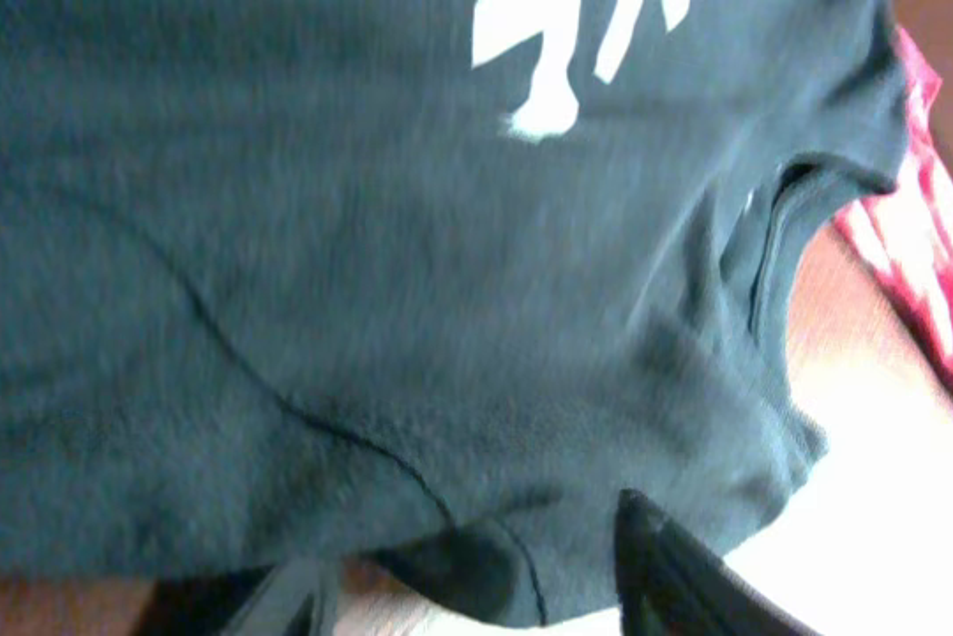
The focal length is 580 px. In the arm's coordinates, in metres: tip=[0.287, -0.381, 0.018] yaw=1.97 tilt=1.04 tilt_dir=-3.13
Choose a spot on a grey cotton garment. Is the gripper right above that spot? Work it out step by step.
Grey cotton garment: at (359, 249)
Spot straight below the gripper: (443, 528)
Gap right in the picture ≈ -0.027 m
Gap up in the picture ≈ 0.043 m
Picture right, in the arm's axes = (cos(yaw), sin(yaw)) = (cos(1.97), sin(1.97)) = (-0.389, 0.921)
Picture up, in the arm's axes = (-sin(yaw), cos(yaw)) = (-0.921, -0.389)
Move = gap right * picture right + gap up * picture up = -0.027 * (-0.389, 0.921) + 0.043 * (-0.921, -0.389) = (-0.029, -0.042) m
Target = tip + move = (0.287, -0.381) + (-0.029, -0.042) = (0.258, -0.423) m
Length of the move = sqrt((-0.029)^2 + (-0.042)^2) = 0.051 m
Lined up (within 0.02 m)? 0.051 >= 0.02, so no
